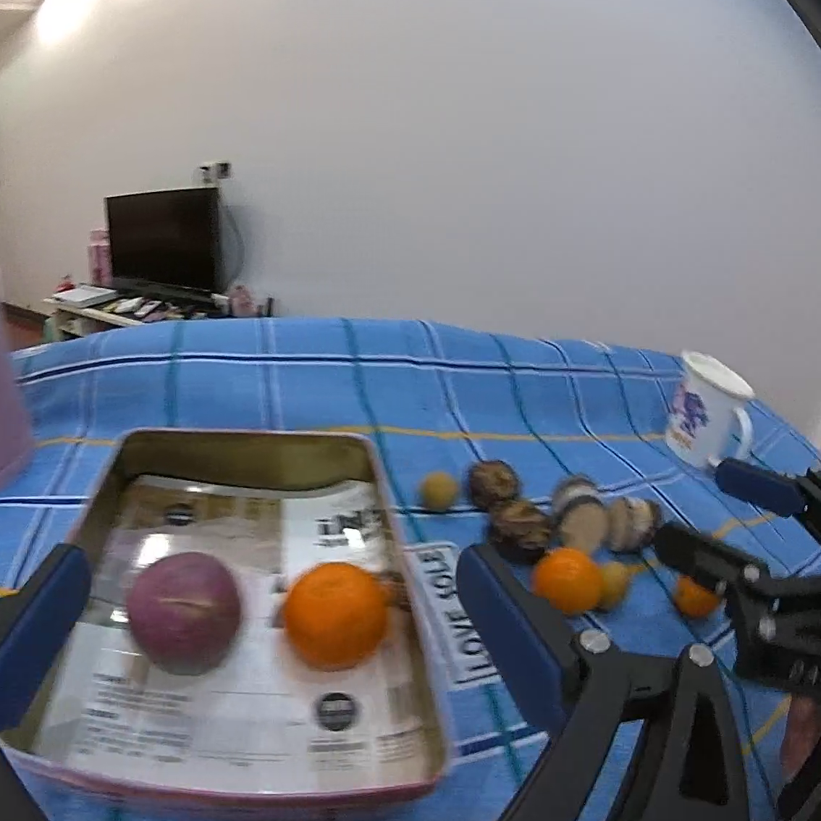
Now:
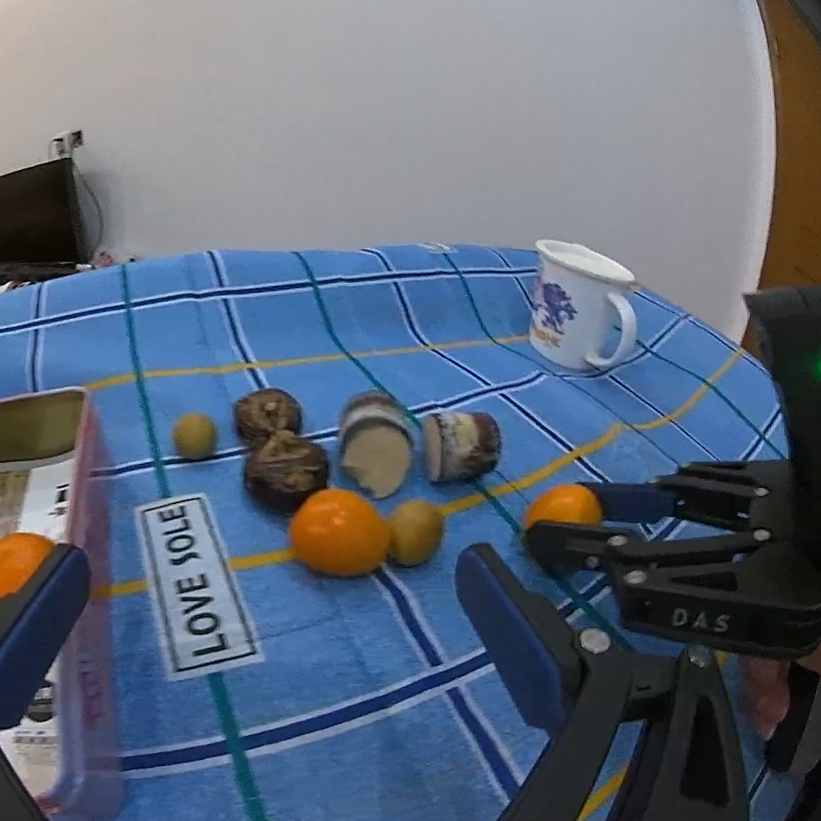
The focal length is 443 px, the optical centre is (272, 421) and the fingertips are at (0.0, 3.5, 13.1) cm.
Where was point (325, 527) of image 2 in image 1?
[566, 576]
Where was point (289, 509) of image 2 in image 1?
[528, 561]
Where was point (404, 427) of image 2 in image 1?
[604, 505]
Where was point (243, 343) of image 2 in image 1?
[457, 414]
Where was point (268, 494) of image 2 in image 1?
[511, 548]
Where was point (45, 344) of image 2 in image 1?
[279, 380]
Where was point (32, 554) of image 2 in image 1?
[365, 581]
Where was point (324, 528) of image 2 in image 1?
[566, 577]
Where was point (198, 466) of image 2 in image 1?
[442, 518]
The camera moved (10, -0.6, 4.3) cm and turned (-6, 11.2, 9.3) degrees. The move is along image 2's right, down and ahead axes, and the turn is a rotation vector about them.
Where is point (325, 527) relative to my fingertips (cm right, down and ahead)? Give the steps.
Match in image 1: (566, 576)
Lens distortion: too large to triangulate
Depth ≈ 16.7 cm
Right of the camera = (x − centre x) × depth / focal length = (325 − 272) × 16.7 / 443 = 2.0 cm
Down from the camera = (y − centre y) × depth / focal length = (527 − 421) × 16.7 / 443 = 4.0 cm
Offset = (right, down, depth) − fingertips = (2.0, 4.0, 16.7) − (0.0, 3.5, 13.1) = (2.0, 0.5, 3.6) cm
If I closed now, would that point be between the fingertips? no
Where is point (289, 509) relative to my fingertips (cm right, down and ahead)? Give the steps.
Match in image 1: (528, 561)
Lens distortion: too large to triangulate
Depth ≈ 20.2 cm
Right of the camera = (x − centre x) × depth / focal length = (289 − 272) × 20.2 / 443 = 0.8 cm
Down from the camera = (y − centre y) × depth / focal length = (509 − 421) × 20.2 / 443 = 4.0 cm
Offset = (right, down, depth) − fingertips = (0.8, 4.0, 20.2) − (0.0, 3.5, 13.1) = (0.8, 0.5, 7.1) cm
If I closed now, would that point be between the fingertips? no
